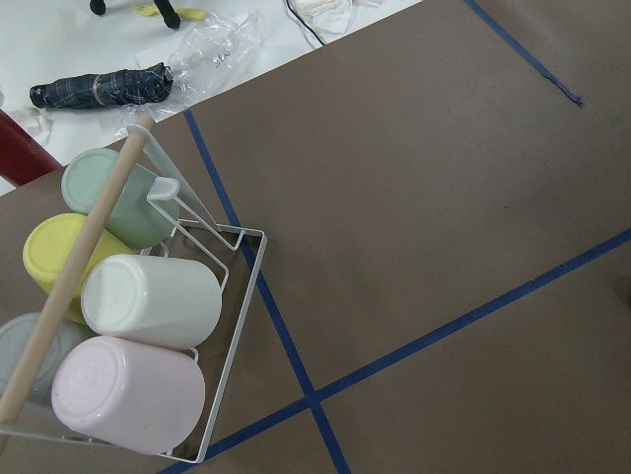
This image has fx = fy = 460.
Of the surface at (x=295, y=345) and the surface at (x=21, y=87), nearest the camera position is the surface at (x=295, y=345).
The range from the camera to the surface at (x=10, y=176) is 59.4 cm.
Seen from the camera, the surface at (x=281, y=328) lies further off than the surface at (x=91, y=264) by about 12.4 cm.
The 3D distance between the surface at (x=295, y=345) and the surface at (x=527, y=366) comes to 21.0 cm.
